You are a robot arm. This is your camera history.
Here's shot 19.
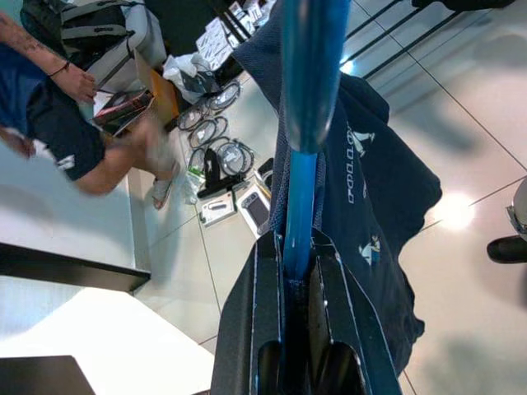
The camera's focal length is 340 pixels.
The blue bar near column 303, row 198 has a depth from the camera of 3.2 inches.
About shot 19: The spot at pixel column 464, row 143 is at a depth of 37.2 inches.
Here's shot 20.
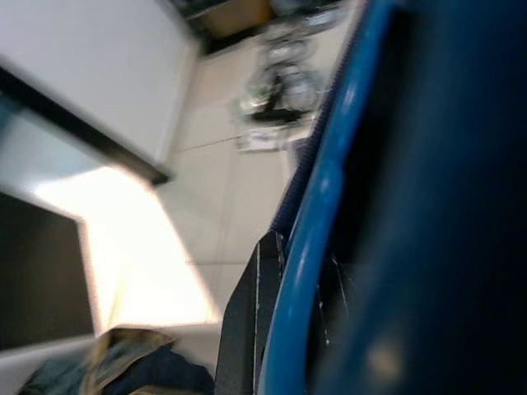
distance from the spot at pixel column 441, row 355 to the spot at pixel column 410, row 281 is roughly 0.7 inches
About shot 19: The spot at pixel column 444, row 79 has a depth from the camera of 41.1 inches.
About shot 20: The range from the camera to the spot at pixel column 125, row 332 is 19.9 inches.
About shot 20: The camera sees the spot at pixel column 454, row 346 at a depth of 3.0 inches.
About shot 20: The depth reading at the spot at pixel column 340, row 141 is 2.7 inches.
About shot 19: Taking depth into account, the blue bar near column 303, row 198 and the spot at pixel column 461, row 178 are 39.1 inches apart.
